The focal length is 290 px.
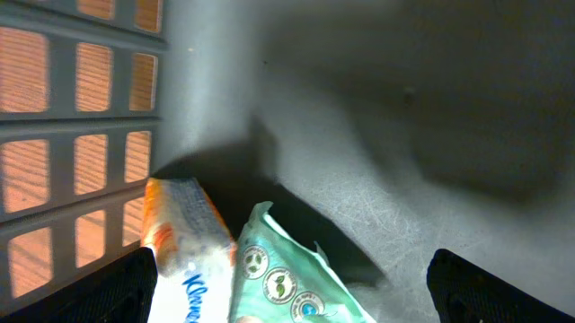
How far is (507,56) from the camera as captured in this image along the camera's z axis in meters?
0.108

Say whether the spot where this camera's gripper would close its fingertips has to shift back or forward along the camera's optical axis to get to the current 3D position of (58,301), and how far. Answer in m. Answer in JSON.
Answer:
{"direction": "back", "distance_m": 0.033}

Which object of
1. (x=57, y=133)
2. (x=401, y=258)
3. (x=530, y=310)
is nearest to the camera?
(x=530, y=310)

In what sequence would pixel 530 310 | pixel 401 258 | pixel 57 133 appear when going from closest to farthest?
1. pixel 530 310
2. pixel 57 133
3. pixel 401 258

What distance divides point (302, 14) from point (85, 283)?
0.407ft

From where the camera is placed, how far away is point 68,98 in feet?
0.354

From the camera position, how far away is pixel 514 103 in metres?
0.110

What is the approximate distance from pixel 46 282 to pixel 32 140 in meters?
0.062

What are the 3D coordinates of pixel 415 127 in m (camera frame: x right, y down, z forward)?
(0.053, -0.014, 0.123)

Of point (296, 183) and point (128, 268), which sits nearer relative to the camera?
point (128, 268)

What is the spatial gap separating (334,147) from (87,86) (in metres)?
0.105

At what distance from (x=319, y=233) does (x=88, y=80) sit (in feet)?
0.391

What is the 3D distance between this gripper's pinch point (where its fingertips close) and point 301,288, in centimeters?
3.3

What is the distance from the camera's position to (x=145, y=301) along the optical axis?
0.096 metres

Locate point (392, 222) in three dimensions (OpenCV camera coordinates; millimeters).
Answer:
(46, 27, 133)

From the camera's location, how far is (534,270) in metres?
0.117

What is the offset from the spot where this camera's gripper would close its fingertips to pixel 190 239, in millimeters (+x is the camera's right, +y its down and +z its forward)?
(-36, -5, 13)

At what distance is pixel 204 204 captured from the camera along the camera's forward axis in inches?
5.46

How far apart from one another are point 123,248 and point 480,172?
0.174 meters

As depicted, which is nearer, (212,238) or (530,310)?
(530,310)

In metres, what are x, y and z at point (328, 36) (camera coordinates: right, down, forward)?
(0.017, -0.055, 0.127)

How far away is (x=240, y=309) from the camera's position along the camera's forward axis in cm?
12.2

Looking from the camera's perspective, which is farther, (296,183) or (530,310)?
(296,183)

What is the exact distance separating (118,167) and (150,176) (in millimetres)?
21

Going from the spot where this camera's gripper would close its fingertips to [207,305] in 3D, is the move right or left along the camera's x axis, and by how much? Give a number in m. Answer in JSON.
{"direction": "left", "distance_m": 0.030}

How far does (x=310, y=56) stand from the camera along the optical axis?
13.1cm

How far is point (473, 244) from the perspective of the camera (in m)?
0.123
